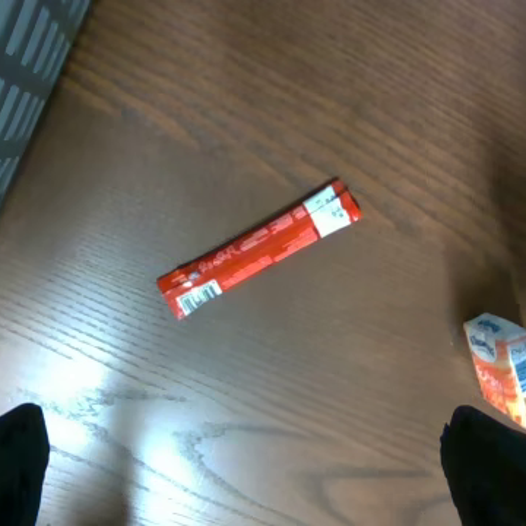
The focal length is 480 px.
If you spun the picture half a turn, which of the red stick packet located at 328,211 or the barcode located at 206,291 would sit lower in the frame?
the red stick packet
If a tool sits on the right side of the red stick packet located at 328,211 in the camera's view and pushes it sideways, will the red stick packet located at 328,211 move away from the gripper?
no
For a loop over y counting down from height-1 in top-left-origin pixel coordinates, which is reached first, the barcode located at 206,291 or the red stick packet located at 328,211?
the barcode
